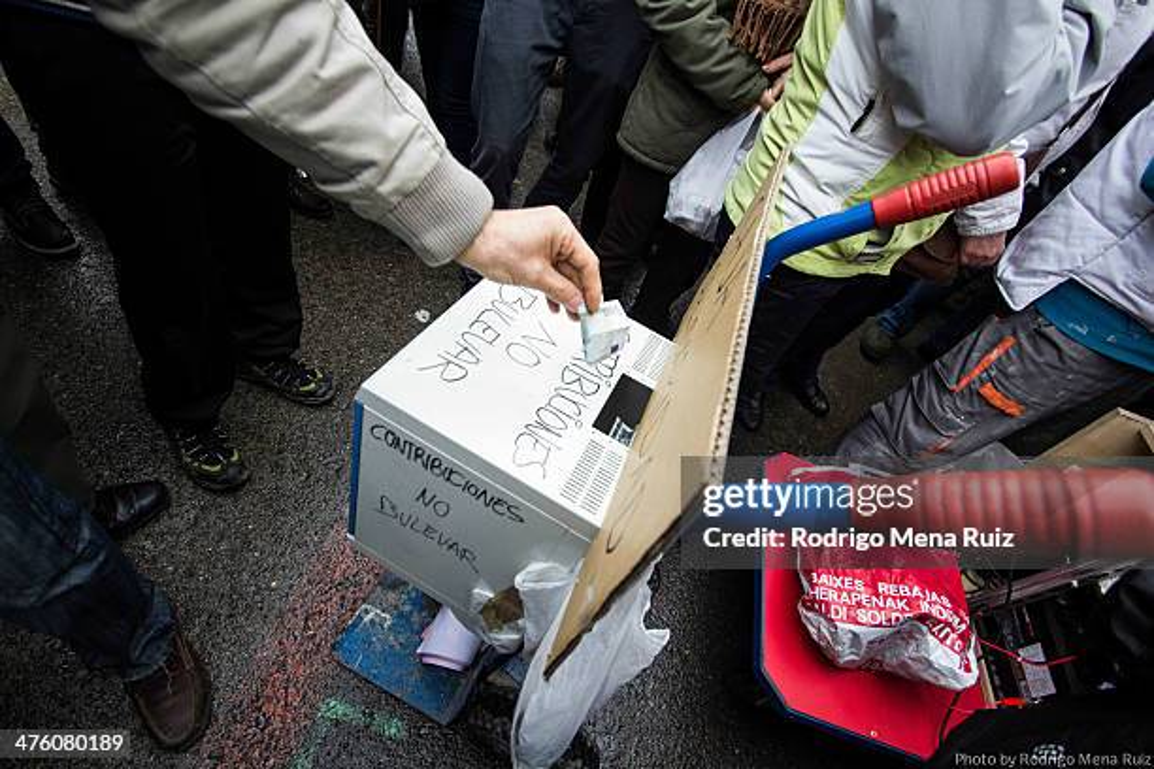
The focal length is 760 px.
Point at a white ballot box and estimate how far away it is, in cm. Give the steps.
Pixel: (493, 443)
Opposite edges: (383, 560), (632, 327)
Apparent span = sqrt((632 - 383)^2 + (560 - 327)^2) = 341 px
Physical span ≈ 36.2 cm
Distance = focal length * physical span / apparent span = 760 * 36.2 / 341 = 80.7 cm
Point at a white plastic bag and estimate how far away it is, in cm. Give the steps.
Pixel: (709, 178)
Opposite edges: (679, 227), (755, 110)
Apparent span = sqrt((755 - 679)^2 + (227 - 110)^2) = 140 px
Physical span ≈ 24.0 cm
Distance = focal length * physical span / apparent span = 760 * 24.0 / 140 = 130.3 cm
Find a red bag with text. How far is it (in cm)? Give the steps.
Pixel: (890, 615)
Opposite edges: (802, 579), (973, 649)
Apparent span = sqrt((973 - 802)^2 + (649 - 579)^2) = 185 px
Physical span ≈ 25.4 cm
Distance = focal length * physical span / apparent span = 760 * 25.4 / 185 = 104.3 cm
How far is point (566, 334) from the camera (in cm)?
90.8
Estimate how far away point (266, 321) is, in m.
1.273
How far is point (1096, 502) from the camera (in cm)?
68.6
